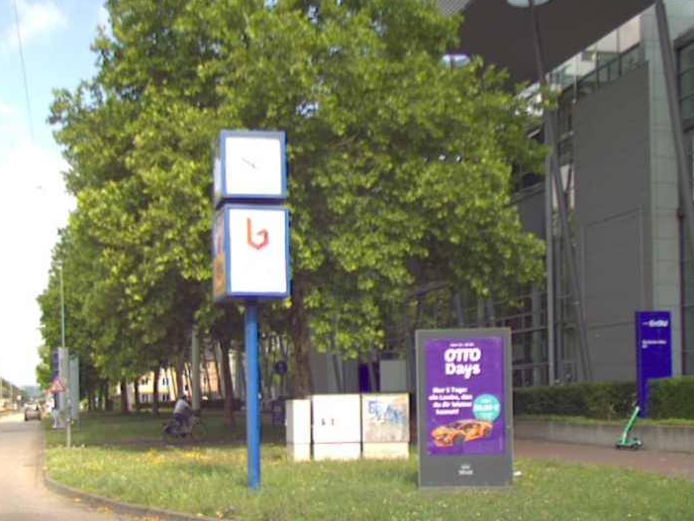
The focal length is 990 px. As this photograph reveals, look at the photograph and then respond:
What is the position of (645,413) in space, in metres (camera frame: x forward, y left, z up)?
(28.01, -8.23, -4.15)

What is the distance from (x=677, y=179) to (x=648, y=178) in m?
2.42

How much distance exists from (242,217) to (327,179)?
9631 millimetres

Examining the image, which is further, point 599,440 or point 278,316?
point 278,316

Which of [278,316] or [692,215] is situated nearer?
[278,316]

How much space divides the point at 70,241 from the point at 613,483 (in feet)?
225

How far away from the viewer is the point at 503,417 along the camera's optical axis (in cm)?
3533

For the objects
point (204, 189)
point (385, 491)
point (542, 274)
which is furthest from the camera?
point (542, 274)

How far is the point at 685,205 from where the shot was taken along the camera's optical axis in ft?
147

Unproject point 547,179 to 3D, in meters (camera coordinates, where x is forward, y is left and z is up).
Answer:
(24.52, -4.71, 1.80)

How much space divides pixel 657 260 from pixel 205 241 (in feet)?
86.7

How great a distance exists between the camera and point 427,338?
80.1 ft

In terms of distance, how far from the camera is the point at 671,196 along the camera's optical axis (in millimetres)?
45589

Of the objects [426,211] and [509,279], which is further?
[509,279]

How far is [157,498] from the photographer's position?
14820 millimetres

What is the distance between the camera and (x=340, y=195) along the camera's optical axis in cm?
1435

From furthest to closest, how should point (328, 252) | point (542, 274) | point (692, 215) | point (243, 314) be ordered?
point (692, 215) → point (243, 314) → point (542, 274) → point (328, 252)

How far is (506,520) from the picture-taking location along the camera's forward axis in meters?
11.3

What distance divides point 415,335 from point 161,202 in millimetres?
7119

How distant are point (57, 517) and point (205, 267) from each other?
30.3 ft

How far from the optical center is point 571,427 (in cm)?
1388

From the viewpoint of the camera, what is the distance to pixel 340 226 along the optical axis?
45.2 feet

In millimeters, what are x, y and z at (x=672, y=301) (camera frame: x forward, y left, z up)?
(45183, -14188, -1858)
